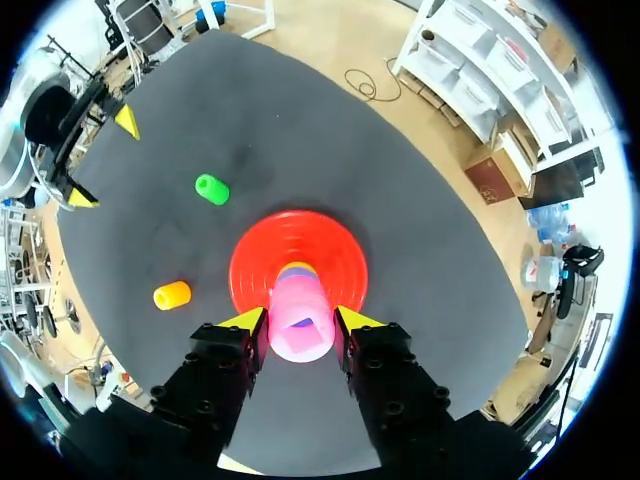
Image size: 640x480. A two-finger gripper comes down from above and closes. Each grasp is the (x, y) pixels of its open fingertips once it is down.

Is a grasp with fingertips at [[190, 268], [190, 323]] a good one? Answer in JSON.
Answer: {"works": false, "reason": "slips"}

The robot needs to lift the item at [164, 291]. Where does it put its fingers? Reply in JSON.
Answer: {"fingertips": [[168, 276], [181, 312]]}

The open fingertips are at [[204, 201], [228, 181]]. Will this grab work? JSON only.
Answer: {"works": true}

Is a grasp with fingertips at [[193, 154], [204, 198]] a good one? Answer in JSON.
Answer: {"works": false, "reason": "finger_hits_object"}

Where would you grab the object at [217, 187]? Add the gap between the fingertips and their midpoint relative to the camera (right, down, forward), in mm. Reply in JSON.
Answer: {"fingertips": [[205, 207], [225, 175]], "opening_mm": 48, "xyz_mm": [-116, -53, 243]}

